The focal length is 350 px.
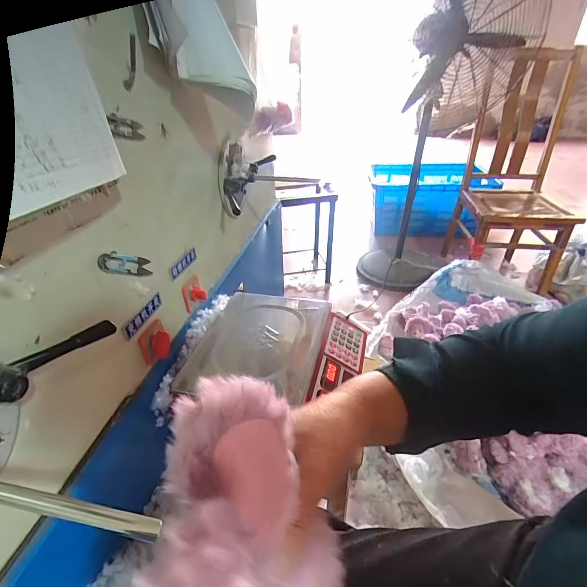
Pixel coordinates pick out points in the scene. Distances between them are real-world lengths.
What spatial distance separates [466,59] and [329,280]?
1072 millimetres

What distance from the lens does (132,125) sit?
0.478 meters

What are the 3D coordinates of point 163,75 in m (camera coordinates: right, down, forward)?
(-0.201, -0.336, 0.534)

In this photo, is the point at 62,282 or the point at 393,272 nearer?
the point at 62,282

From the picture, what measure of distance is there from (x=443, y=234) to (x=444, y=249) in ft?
0.371

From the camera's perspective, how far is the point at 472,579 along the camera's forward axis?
334mm

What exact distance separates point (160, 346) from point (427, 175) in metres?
2.413

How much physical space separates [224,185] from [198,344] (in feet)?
1.219

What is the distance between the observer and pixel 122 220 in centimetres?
49.0

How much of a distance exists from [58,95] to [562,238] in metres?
1.868

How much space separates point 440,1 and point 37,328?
149.4 centimetres

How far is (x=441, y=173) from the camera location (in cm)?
245.8

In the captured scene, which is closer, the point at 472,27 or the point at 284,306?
the point at 284,306

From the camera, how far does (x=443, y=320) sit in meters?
1.336

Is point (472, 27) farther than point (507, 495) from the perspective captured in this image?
Yes

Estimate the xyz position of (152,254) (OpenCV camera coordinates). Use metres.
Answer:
(-0.231, -0.064, 0.567)

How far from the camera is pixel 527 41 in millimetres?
1347

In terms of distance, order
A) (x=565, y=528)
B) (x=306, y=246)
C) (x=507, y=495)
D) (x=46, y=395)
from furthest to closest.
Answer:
1. (x=306, y=246)
2. (x=507, y=495)
3. (x=46, y=395)
4. (x=565, y=528)

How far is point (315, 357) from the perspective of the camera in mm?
651

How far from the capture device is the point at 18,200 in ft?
0.936

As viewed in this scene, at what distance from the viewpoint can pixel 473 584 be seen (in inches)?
12.99

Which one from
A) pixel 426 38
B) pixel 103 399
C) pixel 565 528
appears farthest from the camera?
pixel 426 38

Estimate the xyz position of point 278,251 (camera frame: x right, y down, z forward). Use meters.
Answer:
(-0.069, -0.188, 1.561)
